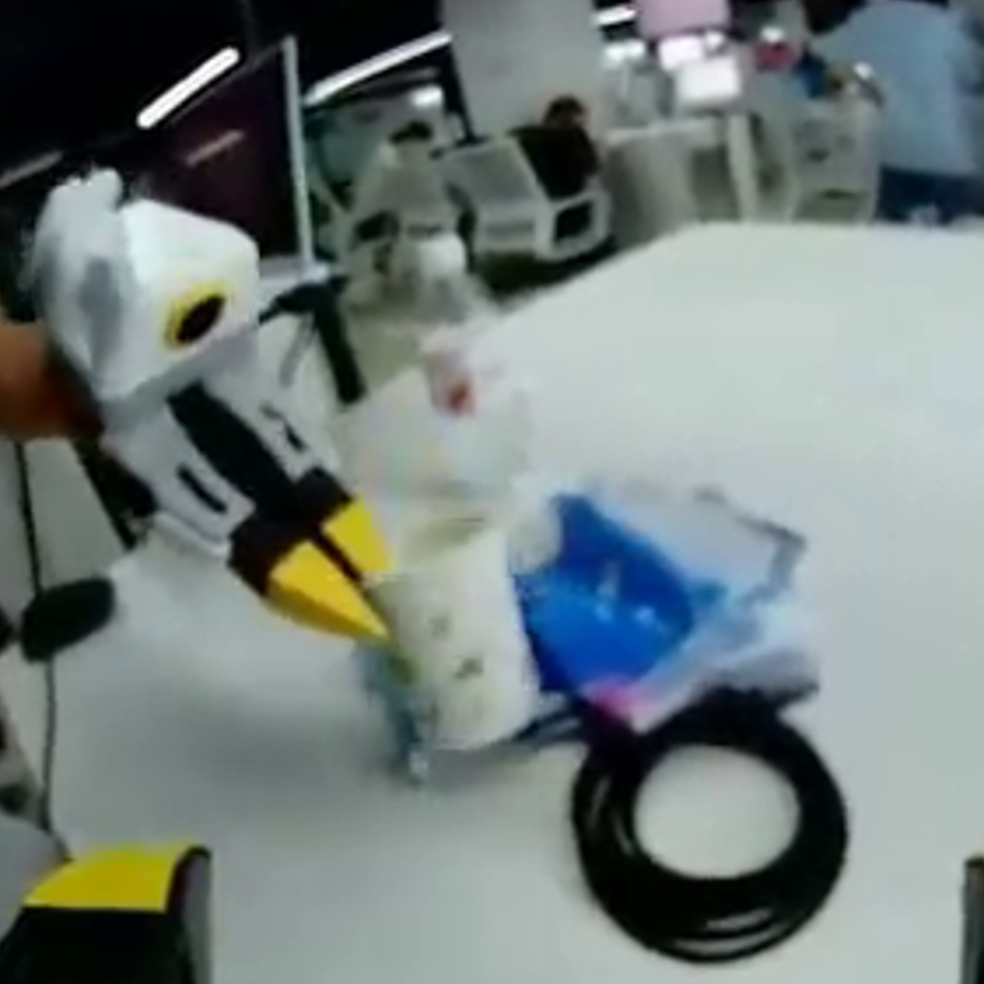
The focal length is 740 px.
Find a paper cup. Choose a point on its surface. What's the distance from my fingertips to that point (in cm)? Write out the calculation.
Where the fingertips would meet: pixel (632, 837), depth ≈ 12.8 cm
Paper cup: pixel (449, 611), depth ≈ 26.8 cm
Ahead = object depth − fingertip depth = 26.8 − 12.8 = 14.0 cm
Right of the fingertips ≈ -5.5 cm
Down from the fingertips ≈ -2.7 cm
Total distance = √(ahead² + right² + down²) = √(14.0² + (-5.5)² + (-2.7)²) = 15.3 cm
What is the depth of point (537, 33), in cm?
481.7
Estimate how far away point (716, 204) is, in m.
3.628
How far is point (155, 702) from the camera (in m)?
0.400
